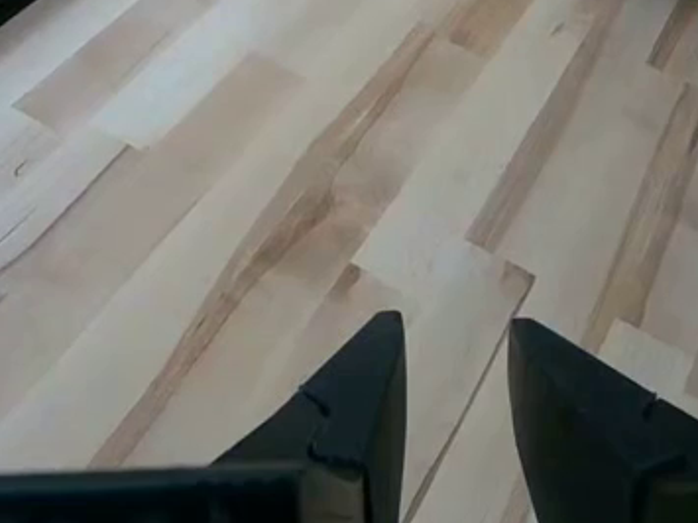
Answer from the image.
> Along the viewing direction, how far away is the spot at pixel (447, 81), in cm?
Roughly 38.9 centimetres.
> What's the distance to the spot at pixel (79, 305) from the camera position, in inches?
Roughly 12.6 inches.
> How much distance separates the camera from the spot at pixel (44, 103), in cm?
Close to 38.0 centimetres.
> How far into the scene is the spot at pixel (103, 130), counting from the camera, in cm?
37.1 centimetres, roughly.
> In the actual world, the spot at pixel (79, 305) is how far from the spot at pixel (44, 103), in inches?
Estimated: 5.3 inches.
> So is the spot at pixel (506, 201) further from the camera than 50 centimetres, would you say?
no
